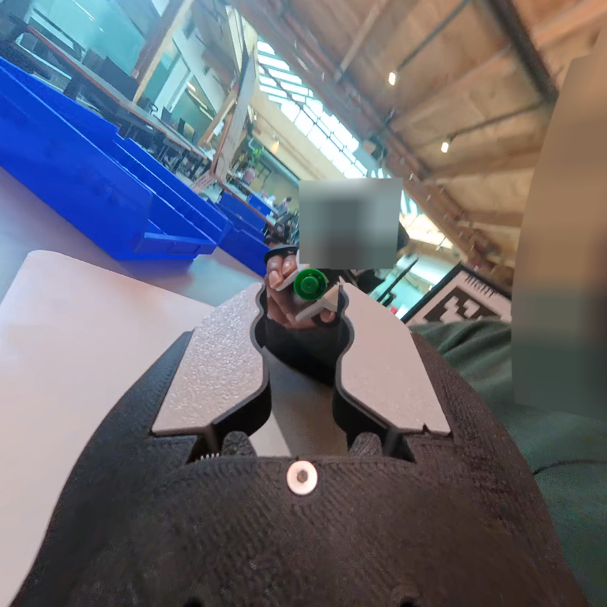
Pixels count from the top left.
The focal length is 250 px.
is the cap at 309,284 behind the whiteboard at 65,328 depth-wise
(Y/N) N.
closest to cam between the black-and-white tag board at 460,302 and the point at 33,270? The point at 33,270.
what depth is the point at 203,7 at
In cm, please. 446.2 cm.
